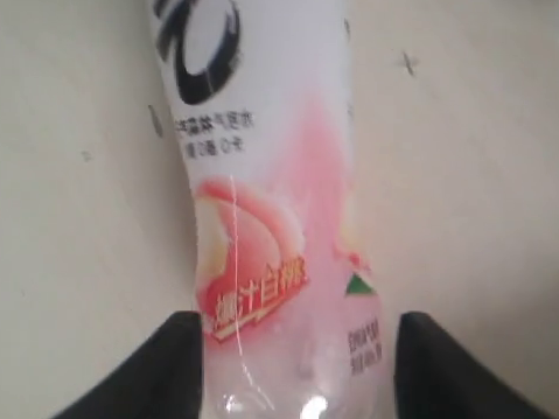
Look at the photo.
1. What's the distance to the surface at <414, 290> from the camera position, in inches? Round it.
9 in
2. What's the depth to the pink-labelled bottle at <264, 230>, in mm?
179 mm
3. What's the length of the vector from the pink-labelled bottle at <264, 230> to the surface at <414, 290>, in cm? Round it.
9 cm
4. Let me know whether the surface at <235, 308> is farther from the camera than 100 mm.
yes
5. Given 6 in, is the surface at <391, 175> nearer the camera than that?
no
